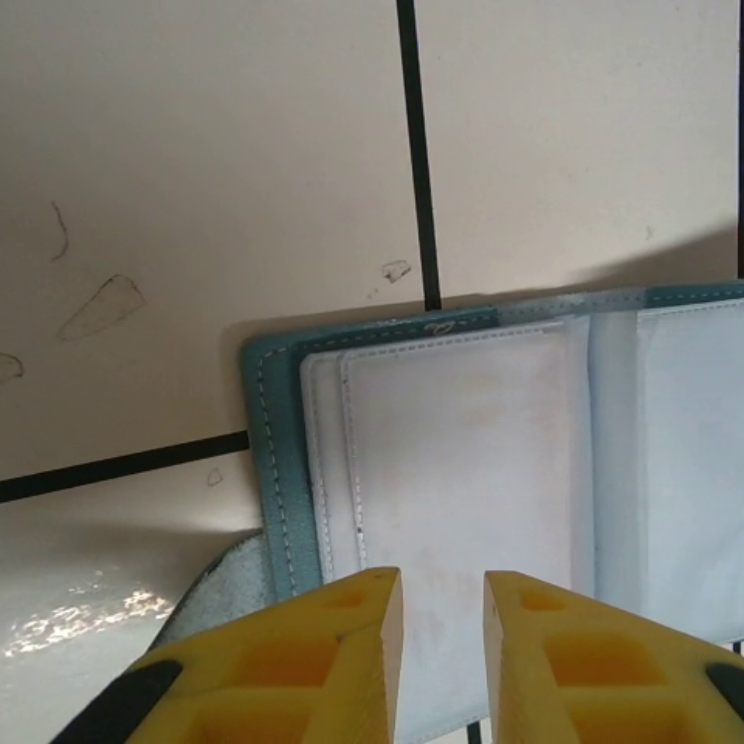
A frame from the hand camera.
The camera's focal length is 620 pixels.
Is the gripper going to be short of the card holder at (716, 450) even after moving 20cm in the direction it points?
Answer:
no
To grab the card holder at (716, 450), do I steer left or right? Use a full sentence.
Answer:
Compared with the jaws, the card holder at (716, 450) is off to the right.
